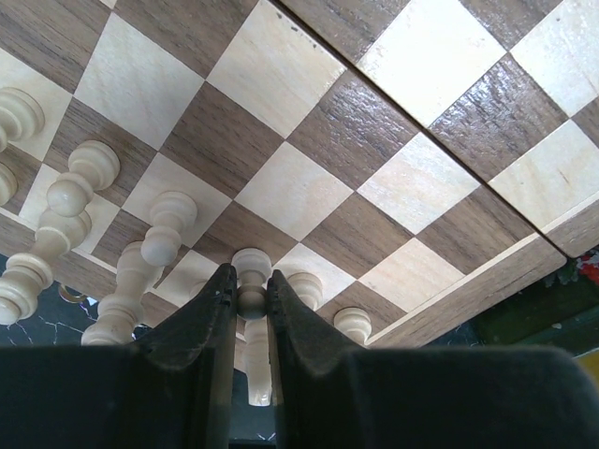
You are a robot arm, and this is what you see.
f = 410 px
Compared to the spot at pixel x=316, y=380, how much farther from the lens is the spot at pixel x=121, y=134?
3.3 in
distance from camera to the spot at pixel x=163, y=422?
1.9 in
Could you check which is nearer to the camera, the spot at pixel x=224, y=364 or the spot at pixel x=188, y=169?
the spot at pixel x=224, y=364
